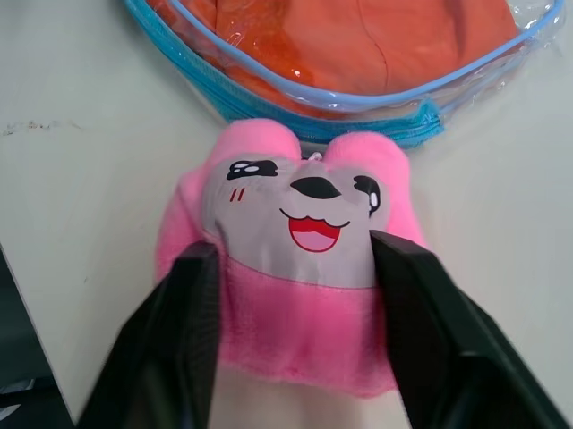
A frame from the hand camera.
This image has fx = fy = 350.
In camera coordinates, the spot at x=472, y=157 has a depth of sixteen centimetres.
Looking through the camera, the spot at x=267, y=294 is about eight centimetres away.
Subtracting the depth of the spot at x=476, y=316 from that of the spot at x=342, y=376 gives two centimetres.
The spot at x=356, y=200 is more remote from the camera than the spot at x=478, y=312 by three centimetres.
